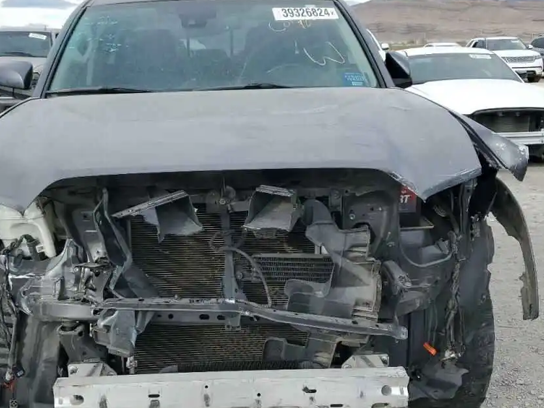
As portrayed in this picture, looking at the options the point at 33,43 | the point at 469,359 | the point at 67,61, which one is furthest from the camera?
the point at 33,43

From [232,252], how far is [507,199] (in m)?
1.12

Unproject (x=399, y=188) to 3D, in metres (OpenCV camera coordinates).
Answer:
(0.46, -0.06, 2.36)

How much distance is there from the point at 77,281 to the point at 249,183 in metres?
0.72

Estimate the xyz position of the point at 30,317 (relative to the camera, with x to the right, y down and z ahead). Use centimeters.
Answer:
(-91, 43, 229)

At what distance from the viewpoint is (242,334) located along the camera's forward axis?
241cm

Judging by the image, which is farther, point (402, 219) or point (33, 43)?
point (33, 43)

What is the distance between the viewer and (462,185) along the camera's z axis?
2405 millimetres

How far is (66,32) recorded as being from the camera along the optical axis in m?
3.62

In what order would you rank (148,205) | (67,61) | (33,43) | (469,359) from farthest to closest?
(33,43) > (67,61) > (469,359) > (148,205)

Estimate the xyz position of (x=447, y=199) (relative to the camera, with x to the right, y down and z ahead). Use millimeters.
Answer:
(674, -13, 2518)

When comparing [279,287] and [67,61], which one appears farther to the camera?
[67,61]

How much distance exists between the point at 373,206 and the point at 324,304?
0.41 meters

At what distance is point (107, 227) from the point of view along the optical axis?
2.25m

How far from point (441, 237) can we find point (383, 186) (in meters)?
0.35

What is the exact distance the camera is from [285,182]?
92.3 inches

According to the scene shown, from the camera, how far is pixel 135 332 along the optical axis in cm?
219

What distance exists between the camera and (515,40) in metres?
20.5

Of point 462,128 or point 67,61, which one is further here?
point 67,61

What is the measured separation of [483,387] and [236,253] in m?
1.20

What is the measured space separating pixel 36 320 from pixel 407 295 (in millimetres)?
1378

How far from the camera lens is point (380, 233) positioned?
93.6 inches

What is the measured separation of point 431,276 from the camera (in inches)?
93.1
